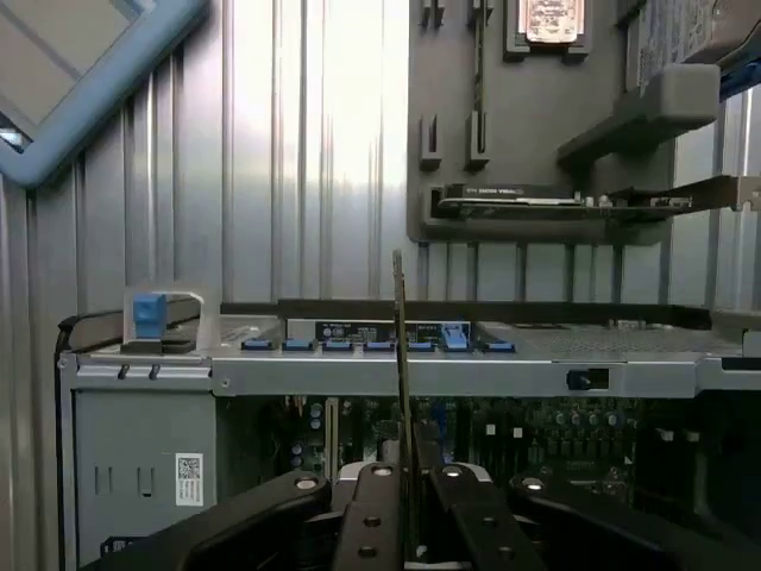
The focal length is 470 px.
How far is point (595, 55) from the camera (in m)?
0.35
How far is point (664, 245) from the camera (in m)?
0.37
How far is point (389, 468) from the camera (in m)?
0.11
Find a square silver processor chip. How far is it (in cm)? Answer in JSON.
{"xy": [548, 20], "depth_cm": 34.1}
